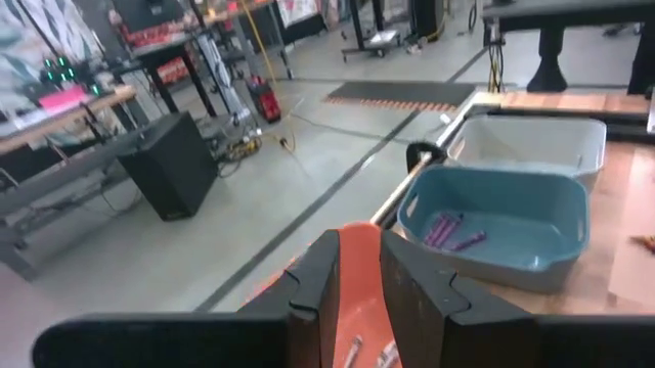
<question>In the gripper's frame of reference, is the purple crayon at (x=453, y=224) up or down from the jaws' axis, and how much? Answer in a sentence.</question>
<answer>The TCP, moving up or down in the end effector's frame to center on the purple crayon at (x=453, y=224), needs to go 0.164 m down.</answer>
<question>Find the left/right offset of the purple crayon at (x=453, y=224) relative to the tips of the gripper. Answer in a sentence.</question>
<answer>In the left-right direction, the purple crayon at (x=453, y=224) is displaced from the claw by 0.172 m right.</answer>
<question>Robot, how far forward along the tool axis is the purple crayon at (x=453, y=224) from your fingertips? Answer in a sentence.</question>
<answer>The forward distance from the fingertips along the gripper's pointing direction to the purple crayon at (x=453, y=224) is 0.347 m.</answer>
